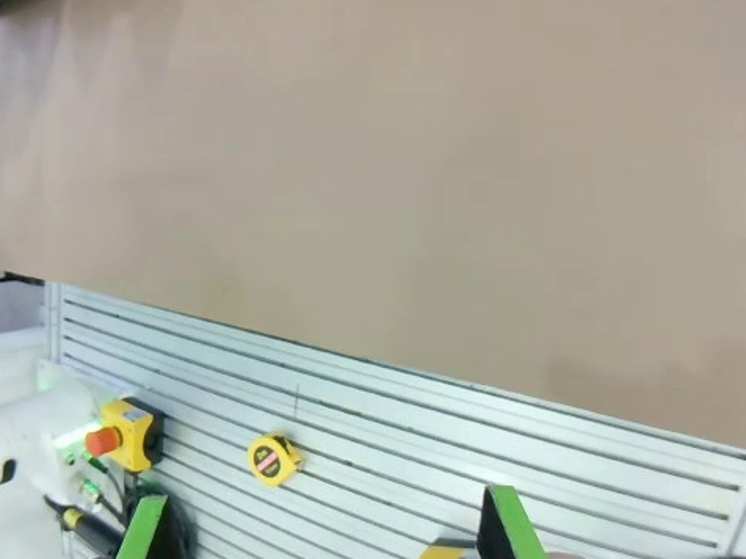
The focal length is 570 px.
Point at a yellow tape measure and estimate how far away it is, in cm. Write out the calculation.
Position in the image: (273, 456)
Endpoints: (257, 440), (287, 478)
Span in the image = sqrt((287 - 257)^2 + (478 - 440)^2) = 48 px
Real span: about 5.7 cm
Depth = focal length * real span / span in the image = 570 * 5.7 / 48 = 67.7 cm
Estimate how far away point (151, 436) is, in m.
0.76
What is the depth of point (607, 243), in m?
0.33
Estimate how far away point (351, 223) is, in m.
0.42
